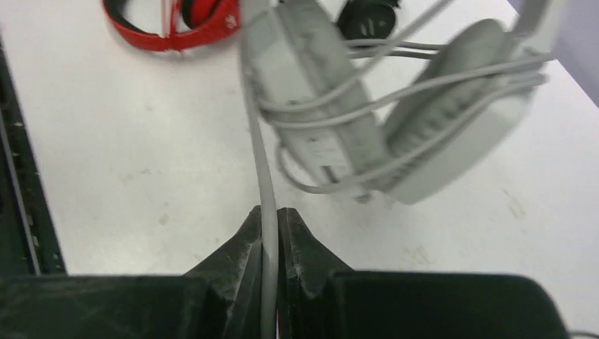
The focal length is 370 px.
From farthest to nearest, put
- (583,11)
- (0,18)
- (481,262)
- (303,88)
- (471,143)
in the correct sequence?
(583,11)
(0,18)
(481,262)
(471,143)
(303,88)

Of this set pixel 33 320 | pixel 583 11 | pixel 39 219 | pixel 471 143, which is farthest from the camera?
pixel 583 11

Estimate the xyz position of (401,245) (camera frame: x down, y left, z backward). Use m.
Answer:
(0.086, -0.115, -0.419)

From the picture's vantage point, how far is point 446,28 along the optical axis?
54.4 cm

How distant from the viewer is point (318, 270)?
0.268 feet

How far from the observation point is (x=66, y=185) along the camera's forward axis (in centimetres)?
39.2

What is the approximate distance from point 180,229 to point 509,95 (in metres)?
0.328

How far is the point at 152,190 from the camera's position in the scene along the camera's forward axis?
0.404 m

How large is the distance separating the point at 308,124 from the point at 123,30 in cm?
36.3

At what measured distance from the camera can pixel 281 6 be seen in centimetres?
19.0

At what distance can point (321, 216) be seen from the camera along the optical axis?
0.419 m

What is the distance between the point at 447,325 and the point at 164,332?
2.6 cm

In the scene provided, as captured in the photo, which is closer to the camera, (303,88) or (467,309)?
(467,309)

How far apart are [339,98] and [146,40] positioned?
0.350m

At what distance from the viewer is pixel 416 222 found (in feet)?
1.413

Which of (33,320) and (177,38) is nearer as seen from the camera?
(33,320)

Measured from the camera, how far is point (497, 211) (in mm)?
449

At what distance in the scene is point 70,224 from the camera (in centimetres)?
37.8

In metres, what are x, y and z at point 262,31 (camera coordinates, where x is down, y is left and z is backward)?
(-0.071, 0.019, -0.186)

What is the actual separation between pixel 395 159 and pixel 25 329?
0.188 meters

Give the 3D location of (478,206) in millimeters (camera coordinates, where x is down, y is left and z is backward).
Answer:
(45, -216, -449)

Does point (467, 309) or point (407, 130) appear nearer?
point (467, 309)

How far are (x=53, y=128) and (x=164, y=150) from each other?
13.5cm
